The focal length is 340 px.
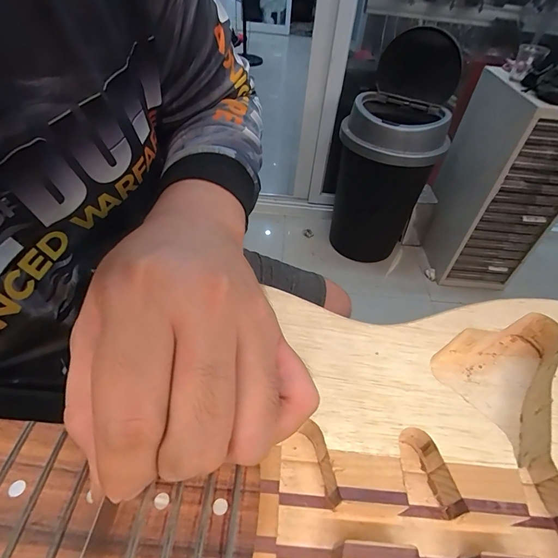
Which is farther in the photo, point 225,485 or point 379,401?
point 379,401

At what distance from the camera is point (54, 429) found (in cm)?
15.5

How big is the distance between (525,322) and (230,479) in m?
0.255

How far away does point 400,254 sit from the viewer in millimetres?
1637

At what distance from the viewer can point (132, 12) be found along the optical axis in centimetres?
21.6

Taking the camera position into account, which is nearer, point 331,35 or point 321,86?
point 331,35

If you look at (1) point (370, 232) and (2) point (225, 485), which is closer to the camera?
(2) point (225, 485)

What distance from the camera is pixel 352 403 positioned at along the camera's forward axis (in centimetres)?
18.9

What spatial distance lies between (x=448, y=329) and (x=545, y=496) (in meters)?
0.100

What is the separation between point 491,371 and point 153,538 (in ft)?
0.781

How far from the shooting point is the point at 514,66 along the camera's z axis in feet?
3.481

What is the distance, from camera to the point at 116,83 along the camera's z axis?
224 millimetres

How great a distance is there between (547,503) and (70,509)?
23.2cm

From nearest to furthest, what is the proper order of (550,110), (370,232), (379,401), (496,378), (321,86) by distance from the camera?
(379,401), (496,378), (550,110), (321,86), (370,232)

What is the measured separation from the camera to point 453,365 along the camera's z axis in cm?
25.2

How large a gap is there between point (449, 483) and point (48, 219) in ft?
0.939

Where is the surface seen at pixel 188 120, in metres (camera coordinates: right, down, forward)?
(-0.083, -0.145, 0.312)

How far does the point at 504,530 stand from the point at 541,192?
4.485 feet

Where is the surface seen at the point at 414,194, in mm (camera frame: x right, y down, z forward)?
(484, -300, 1216)

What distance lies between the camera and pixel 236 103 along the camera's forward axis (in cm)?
32.3

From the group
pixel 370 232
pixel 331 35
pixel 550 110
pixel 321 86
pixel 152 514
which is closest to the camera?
pixel 152 514

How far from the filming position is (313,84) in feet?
4.276

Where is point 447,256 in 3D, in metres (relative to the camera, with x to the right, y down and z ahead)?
(0.689, -0.093, 1.399)
